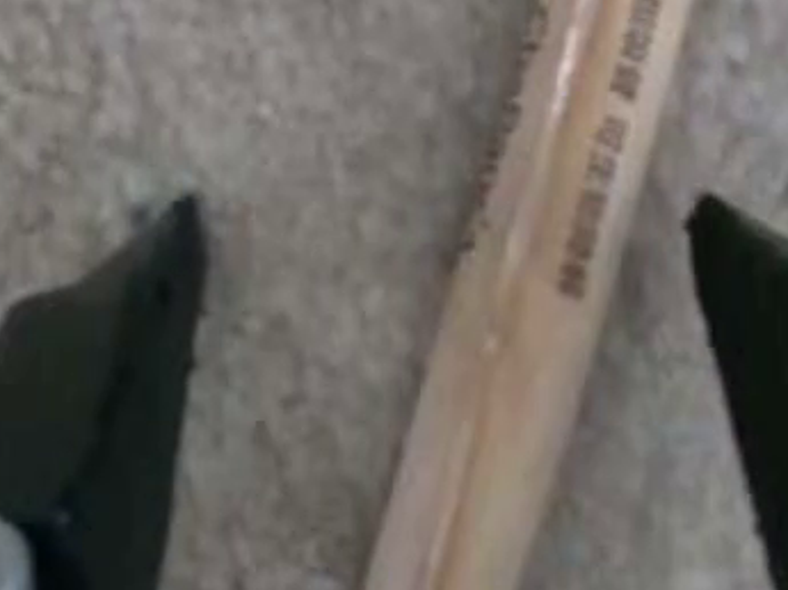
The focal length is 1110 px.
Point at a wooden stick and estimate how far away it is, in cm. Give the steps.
Location: (572, 158)
Endpoints: (475, 217), (619, 260)
Apparent size = √((619 - 475)² + (260 - 217)²) = 150 px
Actual size ≈ 1.7 cm
Depth = focal length · actual size / apparent size = 1110 · 1.7 / 150 = 12.6 cm
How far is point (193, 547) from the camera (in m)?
0.131
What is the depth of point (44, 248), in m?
0.128
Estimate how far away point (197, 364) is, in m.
0.130
